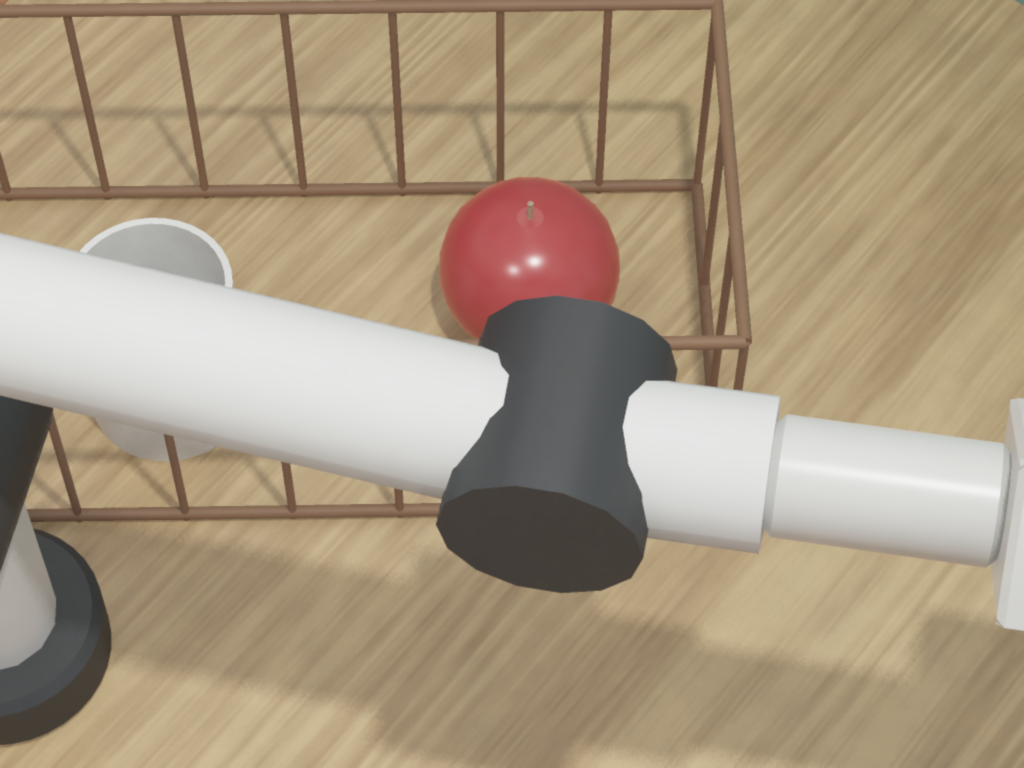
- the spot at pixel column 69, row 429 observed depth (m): 1.101
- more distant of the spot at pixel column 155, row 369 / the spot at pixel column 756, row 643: spot at pixel column 756, row 643
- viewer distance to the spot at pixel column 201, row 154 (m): 1.143
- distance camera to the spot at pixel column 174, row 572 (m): 1.063
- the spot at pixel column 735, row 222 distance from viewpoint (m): 0.996
